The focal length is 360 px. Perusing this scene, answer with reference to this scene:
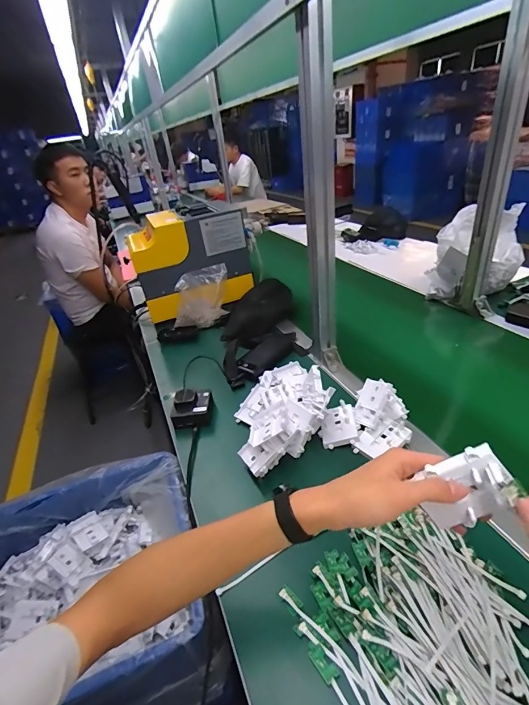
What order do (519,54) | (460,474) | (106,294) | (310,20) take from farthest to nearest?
(106,294), (519,54), (310,20), (460,474)

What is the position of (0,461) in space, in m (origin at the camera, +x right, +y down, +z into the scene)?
(-1.289, 0.534, 1.750)

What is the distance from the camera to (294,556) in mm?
451

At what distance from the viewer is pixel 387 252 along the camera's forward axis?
1.376 m

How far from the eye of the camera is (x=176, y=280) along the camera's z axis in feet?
3.262

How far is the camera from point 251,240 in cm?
107.0

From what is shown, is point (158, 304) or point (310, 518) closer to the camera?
point (310, 518)

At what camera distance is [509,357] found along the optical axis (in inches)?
37.44

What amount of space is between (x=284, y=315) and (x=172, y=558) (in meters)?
0.680

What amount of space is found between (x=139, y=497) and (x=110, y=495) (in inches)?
2.55

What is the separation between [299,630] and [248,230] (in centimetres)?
93.5

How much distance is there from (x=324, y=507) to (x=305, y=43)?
0.595 metres

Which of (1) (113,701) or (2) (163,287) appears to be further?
(2) (163,287)

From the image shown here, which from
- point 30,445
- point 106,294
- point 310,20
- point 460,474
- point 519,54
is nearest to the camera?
point 460,474

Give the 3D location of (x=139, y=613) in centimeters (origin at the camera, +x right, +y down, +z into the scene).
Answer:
(-11.7, 24.5, 33.5)

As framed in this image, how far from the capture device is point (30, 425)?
6.053ft

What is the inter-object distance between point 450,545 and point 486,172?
2.397 feet

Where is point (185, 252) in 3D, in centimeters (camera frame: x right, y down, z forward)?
(-21.2, -26.9, 96.6)

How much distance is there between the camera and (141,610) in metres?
0.334

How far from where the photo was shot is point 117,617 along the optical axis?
1.078ft

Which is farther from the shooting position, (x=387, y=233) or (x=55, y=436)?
(x=55, y=436)

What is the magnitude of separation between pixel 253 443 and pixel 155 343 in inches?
20.95

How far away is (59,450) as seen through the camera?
175.0cm
